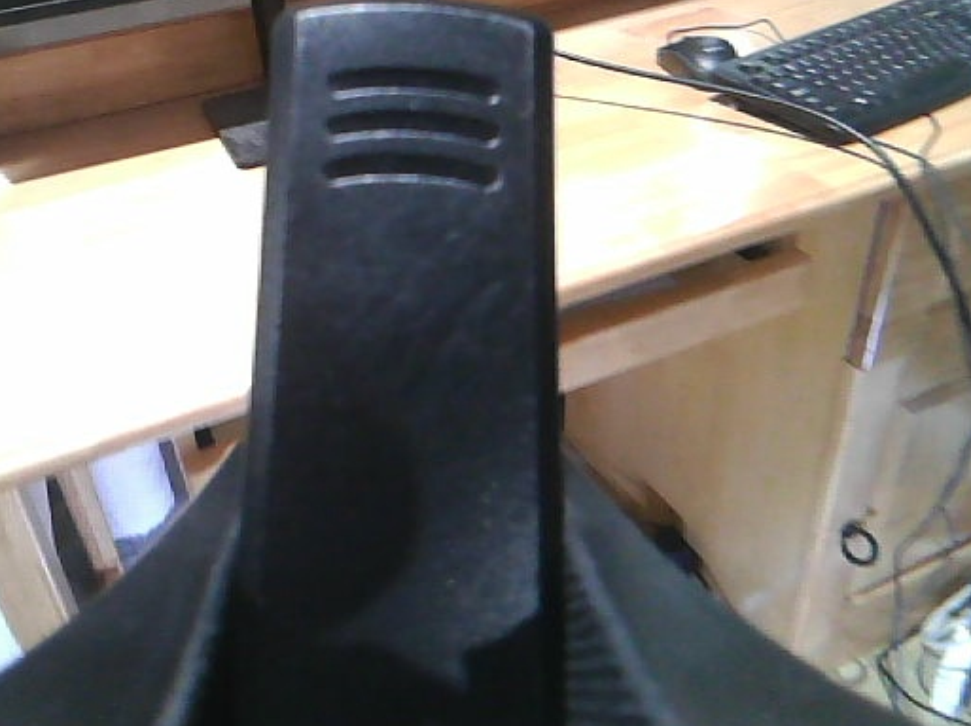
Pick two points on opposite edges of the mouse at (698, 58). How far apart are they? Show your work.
True span ≈ 7.9 cm
Endpoints: (657, 58), (735, 58)
Apparent span = 735 - 657 = 78 px
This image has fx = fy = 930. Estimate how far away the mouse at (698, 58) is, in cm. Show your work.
Distance from the camera = focal length * true span / apparent span = 930 * 7.9 / 78 = 94.2 cm
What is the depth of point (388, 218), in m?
0.106
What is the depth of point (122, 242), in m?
0.767
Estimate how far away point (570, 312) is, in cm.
71.1
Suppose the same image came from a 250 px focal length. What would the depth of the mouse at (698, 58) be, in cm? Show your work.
Distance from the camera = focal length * true span / apparent span = 250 * 7.9 / 78 = 25.3 cm
